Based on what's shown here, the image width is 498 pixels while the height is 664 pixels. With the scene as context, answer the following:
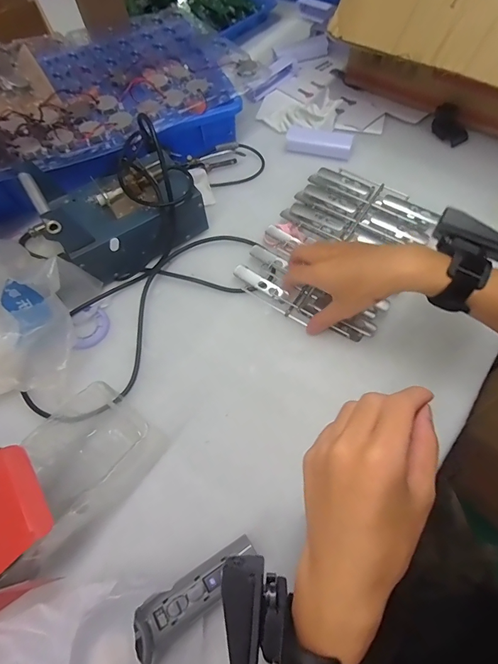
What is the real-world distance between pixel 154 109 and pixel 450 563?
74.2cm

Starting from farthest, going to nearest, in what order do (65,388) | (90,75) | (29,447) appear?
1. (90,75)
2. (65,388)
3. (29,447)

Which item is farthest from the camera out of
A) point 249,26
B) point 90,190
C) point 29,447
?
point 249,26

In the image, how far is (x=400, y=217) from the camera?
509 millimetres

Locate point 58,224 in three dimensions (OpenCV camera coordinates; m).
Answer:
(-0.206, -0.116, 0.408)

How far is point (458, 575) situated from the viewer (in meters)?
0.50

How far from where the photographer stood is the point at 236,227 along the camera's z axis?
0.53 m

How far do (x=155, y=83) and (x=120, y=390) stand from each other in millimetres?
447

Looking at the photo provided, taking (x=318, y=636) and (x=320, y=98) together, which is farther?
(x=320, y=98)

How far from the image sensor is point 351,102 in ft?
2.10

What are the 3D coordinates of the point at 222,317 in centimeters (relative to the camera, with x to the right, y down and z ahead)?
(-3.4, -1.9, 47.5)

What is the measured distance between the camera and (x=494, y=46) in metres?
0.45

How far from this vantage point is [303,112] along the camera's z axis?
610 mm

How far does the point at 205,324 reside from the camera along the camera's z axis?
47.1cm

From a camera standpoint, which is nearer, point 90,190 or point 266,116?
point 90,190

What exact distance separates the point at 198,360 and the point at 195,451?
0.10 meters

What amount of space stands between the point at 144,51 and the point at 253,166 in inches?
10.17

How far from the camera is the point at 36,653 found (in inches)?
11.77

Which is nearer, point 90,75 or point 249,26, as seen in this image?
point 90,75

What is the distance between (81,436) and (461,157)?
2.145 ft

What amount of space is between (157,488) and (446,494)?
44.8 cm

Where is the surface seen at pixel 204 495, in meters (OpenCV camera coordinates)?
(-0.044, 0.164, 0.379)

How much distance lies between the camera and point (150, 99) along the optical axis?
540 mm
